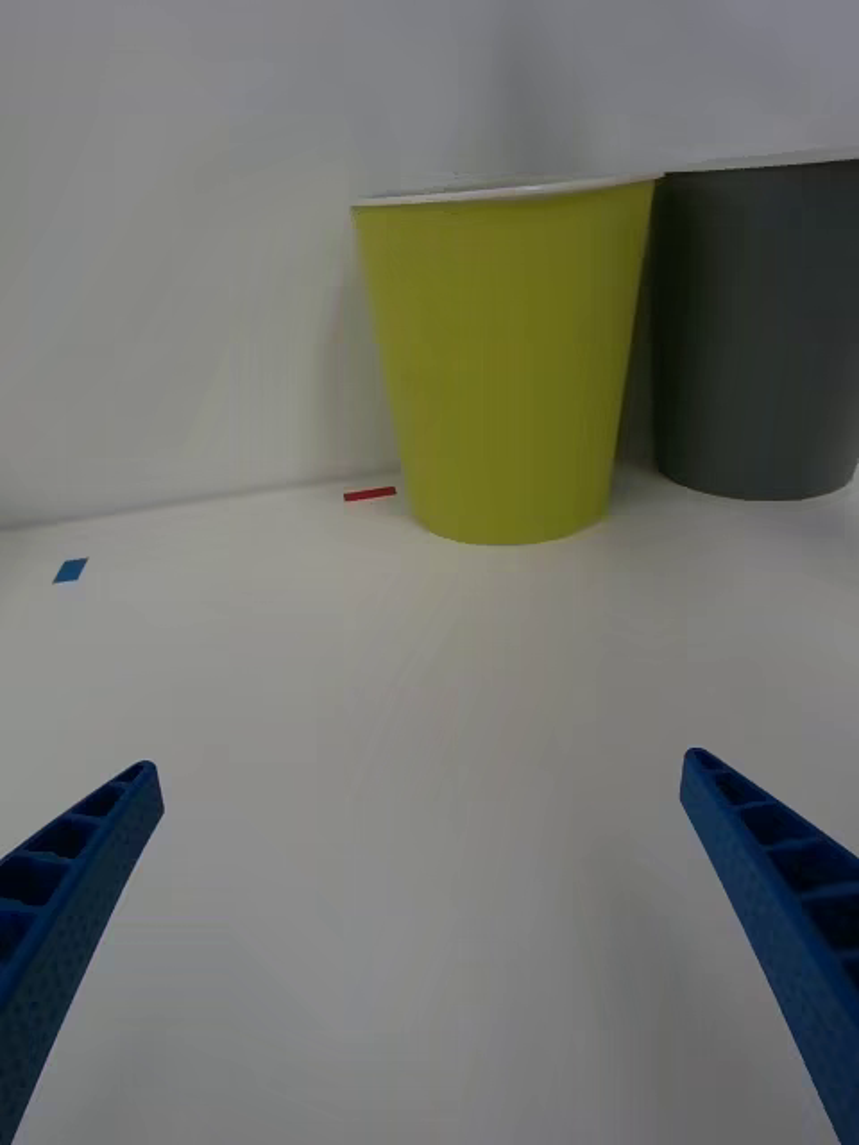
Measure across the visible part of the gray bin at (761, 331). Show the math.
Real span ≈ 23.1 cm
Opposite edges: (753, 169), (753, 500)
Span in pixels = 500 − 169 = 331 px
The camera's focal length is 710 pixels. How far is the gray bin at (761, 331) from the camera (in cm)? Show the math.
Distance from the camera = focal length × real span / span in pixels = 710 × 23.1 / 331 = 49.5 cm
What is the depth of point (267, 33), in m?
0.484
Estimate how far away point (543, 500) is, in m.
0.498
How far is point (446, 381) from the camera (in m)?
0.449
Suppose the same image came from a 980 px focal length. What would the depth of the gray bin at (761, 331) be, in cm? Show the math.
Distance from the camera = focal length × real span / span in pixels = 980 × 23.1 / 331 = 68.4 cm
